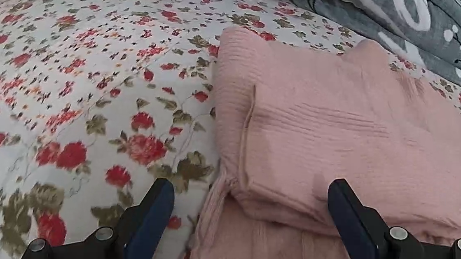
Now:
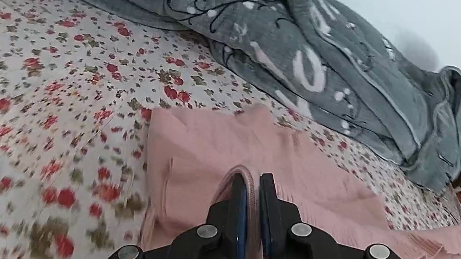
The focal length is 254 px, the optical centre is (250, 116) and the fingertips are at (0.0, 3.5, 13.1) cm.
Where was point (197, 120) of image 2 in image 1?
[290, 56]
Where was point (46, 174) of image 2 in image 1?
[52, 125]
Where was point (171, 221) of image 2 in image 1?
[256, 197]
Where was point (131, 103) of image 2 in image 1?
[193, 40]
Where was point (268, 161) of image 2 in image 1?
[395, 108]
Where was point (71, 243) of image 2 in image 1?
[62, 227]
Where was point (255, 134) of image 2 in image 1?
[370, 75]
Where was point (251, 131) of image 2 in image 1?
[364, 71]
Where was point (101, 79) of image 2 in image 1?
[152, 20]
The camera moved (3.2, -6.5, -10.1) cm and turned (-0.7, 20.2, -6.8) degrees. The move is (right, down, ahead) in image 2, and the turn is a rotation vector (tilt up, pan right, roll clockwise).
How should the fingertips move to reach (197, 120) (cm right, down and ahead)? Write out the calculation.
In image 1: (290, 56)
Lens distortion: small
With the camera's turn undone = (290, 56) rotated by (0.7, -20.2, 6.8) degrees = (207, 52)
Parallax in y = 52 - 120 = -68 px
Pixels from centre = 52 - 116 = -64 px
Depth = (focal length × move down - pixels from centre × move ahead) / parallax = (254 × (-6.5) - (-64) × (-10.1)) / (-68) = (-1651 - 646.4) / (-68) = -2297.4 / (-68) = 33.8 cm
Right of the camera ≈ -7.2 cm
Down from the camera ≈ 0.6 cm
Offset = (right, down, depth) - fingertips = (-7.2, 0.6, 33.8) - (0.0, 3.5, 13.1) = (-7.2, -2.9, 20.7) cm
Would the fingertips close on that exact spot? no
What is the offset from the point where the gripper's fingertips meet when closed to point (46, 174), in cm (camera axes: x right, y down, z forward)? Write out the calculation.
In image 1: (52, 125)
Lens distortion: large, but it mostly cancels out here
With the camera's turn undone = (52, 125) rotated by (0.7, -20.2, 6.8) degrees = (-158, 83)
Parallax in x = -158 - 46 = -204 px
Pixels from centre = -158 - 250 = -408 px
Depth = (focal length × move right - pixels from centre × move ahead) / parallax = (254 × 3.2 - (-408) × (-10.1)) / (-204) = (812.8 - 4120.8) / (-204) = -3308 / (-204) = 16.2 cm
Right of the camera ≈ -17.6 cm
Down from the camera ≈ 5.0 cm
Offset = (right, down, depth) - fingertips = (-17.6, 5.0, 16.2) - (0.0, 3.5, 13.1) = (-17.6, 1.5, 3.1) cm
Would the fingertips close on that exact spot? no
